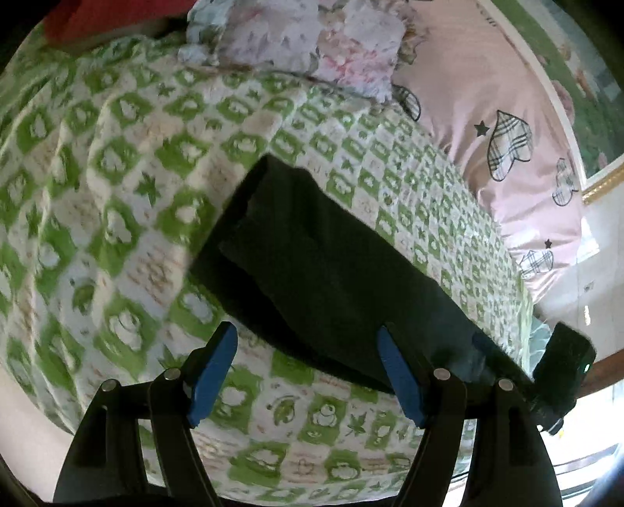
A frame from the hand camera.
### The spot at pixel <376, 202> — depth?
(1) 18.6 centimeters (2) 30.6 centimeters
(2) 30.6 centimeters

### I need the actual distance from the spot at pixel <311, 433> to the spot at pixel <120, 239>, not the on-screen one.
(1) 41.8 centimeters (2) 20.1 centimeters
(2) 20.1 centimeters

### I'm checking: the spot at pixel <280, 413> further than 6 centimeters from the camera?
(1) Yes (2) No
(1) Yes

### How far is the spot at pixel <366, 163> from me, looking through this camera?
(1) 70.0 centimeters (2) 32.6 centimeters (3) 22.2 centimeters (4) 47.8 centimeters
(2) 32.6 centimeters

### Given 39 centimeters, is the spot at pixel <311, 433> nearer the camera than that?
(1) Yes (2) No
(1) Yes

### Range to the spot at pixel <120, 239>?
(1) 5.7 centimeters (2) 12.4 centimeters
(2) 12.4 centimeters

